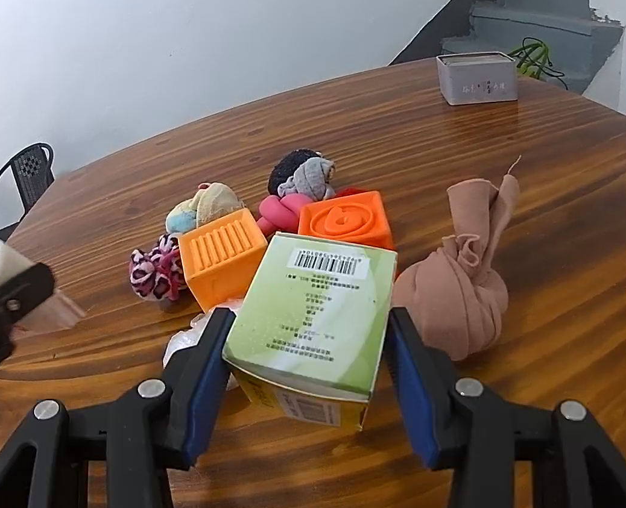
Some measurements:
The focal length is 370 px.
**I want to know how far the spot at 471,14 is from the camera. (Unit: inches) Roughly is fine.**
It's about 62 inches away.

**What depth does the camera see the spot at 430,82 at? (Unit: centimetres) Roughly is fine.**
Looks like 57 centimetres.

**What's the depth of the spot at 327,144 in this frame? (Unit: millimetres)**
It's 441 millimetres away.

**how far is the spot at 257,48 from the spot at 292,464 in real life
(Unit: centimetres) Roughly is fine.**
Best guess: 187 centimetres.

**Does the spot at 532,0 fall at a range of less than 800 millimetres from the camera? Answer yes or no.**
no

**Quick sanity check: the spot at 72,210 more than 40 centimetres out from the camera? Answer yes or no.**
yes

